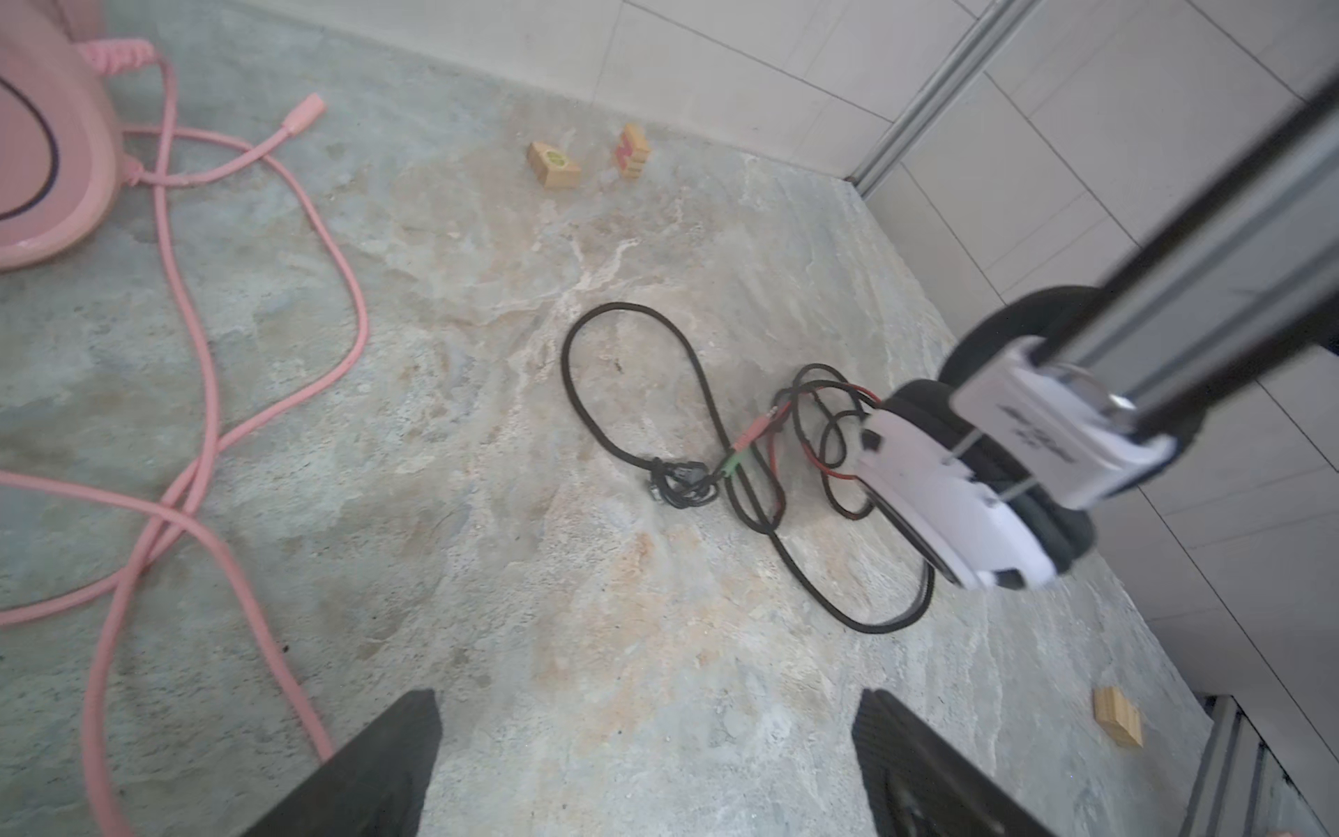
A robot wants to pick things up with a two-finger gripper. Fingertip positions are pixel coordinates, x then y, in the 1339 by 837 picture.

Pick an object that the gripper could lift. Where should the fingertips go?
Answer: [[514, 150], [589, 189]]

